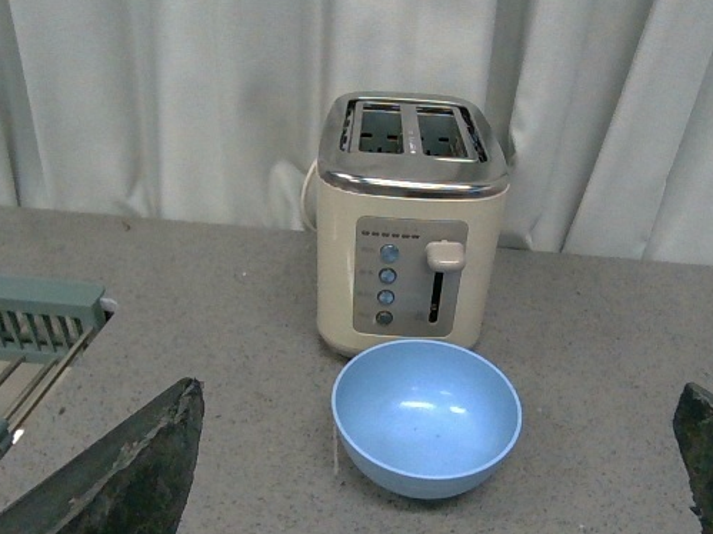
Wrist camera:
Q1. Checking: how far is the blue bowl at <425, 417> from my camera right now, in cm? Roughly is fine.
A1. 45 cm.

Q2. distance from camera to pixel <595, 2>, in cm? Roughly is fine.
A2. 56 cm.

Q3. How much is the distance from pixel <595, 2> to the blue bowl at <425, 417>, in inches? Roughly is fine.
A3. 17 in.

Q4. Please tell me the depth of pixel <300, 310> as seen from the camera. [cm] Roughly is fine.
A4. 59 cm.

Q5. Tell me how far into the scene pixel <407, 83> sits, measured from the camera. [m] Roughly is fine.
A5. 0.64 m.

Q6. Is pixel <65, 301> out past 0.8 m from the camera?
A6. No.

